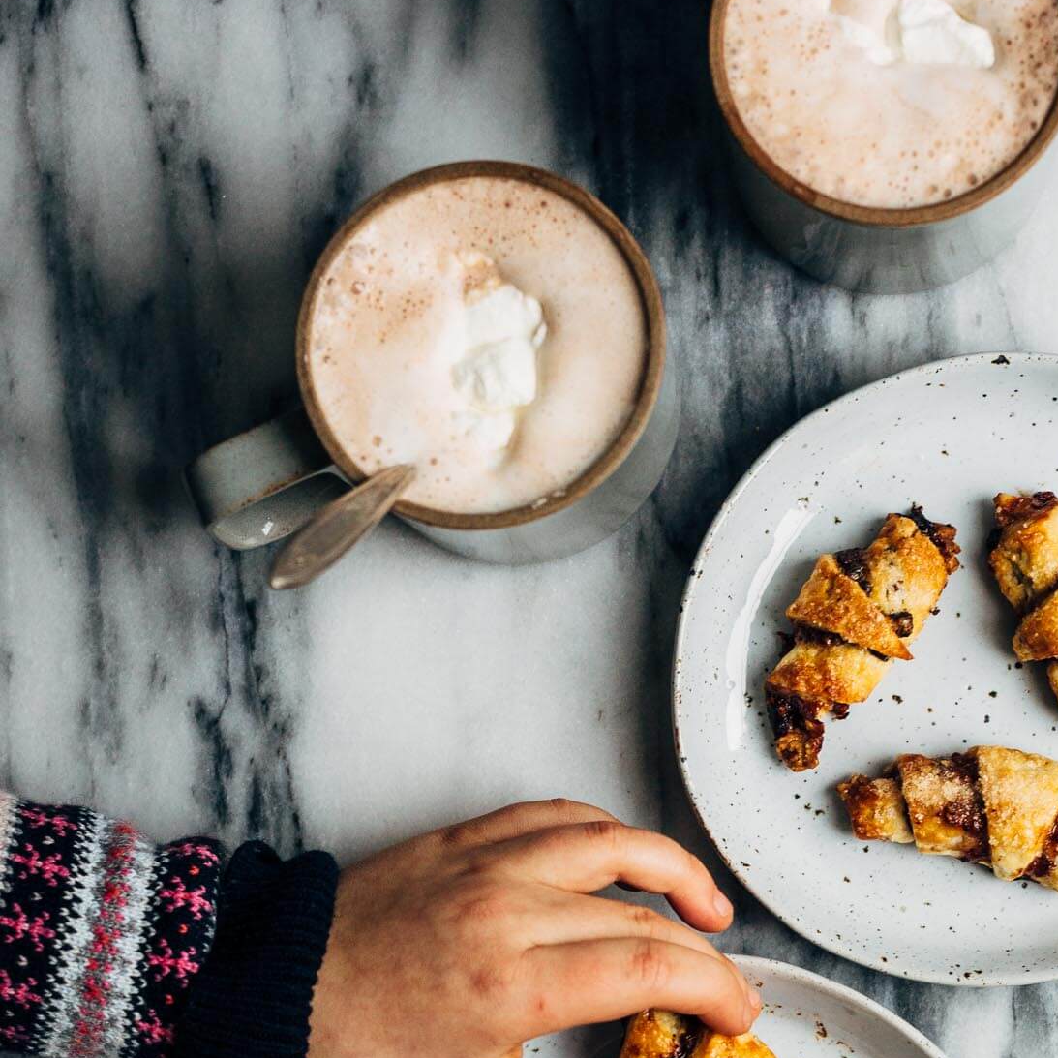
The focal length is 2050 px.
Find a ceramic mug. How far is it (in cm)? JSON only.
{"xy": [323, 469], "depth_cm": 48.2}
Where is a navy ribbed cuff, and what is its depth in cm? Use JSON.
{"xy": [253, 1004], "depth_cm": 50.4}
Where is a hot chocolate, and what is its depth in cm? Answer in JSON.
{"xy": [894, 44], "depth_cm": 48.2}
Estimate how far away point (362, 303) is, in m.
0.481
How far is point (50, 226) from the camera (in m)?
0.567
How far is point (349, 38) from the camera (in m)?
0.562
